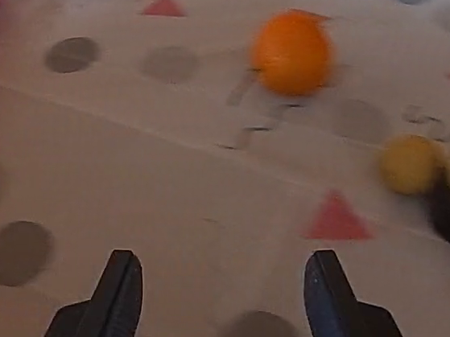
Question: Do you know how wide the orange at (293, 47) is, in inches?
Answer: 1.5 in.

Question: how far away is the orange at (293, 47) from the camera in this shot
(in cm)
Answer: 22.0 cm.

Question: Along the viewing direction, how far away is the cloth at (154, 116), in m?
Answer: 0.231 m.

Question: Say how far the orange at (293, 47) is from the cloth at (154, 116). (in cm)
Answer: 7.2 cm.

